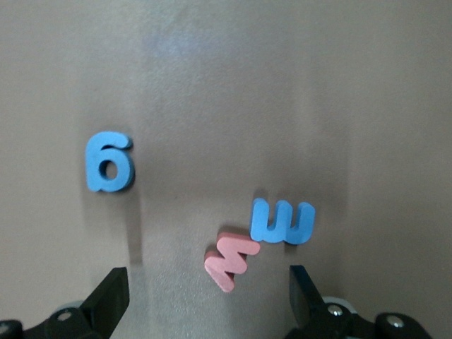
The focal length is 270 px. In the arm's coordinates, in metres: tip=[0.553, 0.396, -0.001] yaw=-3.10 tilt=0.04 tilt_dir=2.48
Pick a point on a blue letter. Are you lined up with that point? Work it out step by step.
Blue letter: at (104, 146)
Where the gripper would land: (209, 270)
Error right in the picture ≈ -0.056 m
Error up in the picture ≈ 0.075 m
Picture right, in the arm's axes = (cos(yaw), sin(yaw)) = (cos(-3.10), sin(-3.10)) = (-0.999, -0.042)
Picture up, in the arm's axes = (-sin(yaw), cos(yaw)) = (0.042, -0.999)
Move = error right * picture right + error up * picture up = -0.056 * (-0.999, -0.042) + 0.075 * (0.042, -0.999) = (0.059, -0.073) m
New position = tip + move = (0.553, 0.396) + (0.059, -0.073) = (0.612, 0.323) m
Length of the move = sqrt(0.059^2 + (-0.073)^2) = 0.094 m
Lined up (within 0.02 m)? 0.094 >= 0.02, so no
